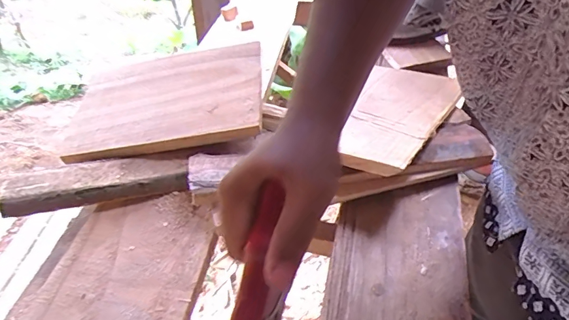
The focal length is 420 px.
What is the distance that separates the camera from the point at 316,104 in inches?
12.73

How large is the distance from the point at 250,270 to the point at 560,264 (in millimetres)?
323

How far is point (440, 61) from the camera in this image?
0.801m

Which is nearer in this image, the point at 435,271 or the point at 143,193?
the point at 435,271

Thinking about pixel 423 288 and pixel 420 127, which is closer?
pixel 423 288

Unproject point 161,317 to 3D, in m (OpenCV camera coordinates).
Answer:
(-0.130, 0.166, 0.445)

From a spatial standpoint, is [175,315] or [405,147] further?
[405,147]

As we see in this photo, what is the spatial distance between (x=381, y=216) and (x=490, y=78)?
25.6 centimetres

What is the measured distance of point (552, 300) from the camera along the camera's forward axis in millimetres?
409

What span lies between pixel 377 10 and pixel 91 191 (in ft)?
1.400

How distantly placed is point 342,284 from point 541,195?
249 mm

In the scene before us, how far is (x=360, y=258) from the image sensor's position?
19.71 inches

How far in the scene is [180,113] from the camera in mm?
616

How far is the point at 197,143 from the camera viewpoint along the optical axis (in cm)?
58.9

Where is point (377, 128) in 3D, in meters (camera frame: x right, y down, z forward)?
(0.126, -0.043, 0.569)

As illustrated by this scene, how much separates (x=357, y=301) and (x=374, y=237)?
0.091m

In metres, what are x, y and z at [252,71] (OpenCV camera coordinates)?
(-0.049, -0.138, 0.655)

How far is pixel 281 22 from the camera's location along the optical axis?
47.46 inches

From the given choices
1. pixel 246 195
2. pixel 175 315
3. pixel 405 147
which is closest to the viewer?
pixel 246 195

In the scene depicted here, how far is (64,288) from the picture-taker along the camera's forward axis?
0.477 meters

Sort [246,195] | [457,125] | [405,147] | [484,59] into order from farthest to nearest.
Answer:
[457,125] > [405,147] > [484,59] > [246,195]

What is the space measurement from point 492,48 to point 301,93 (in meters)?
0.142

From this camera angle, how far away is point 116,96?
2.232ft
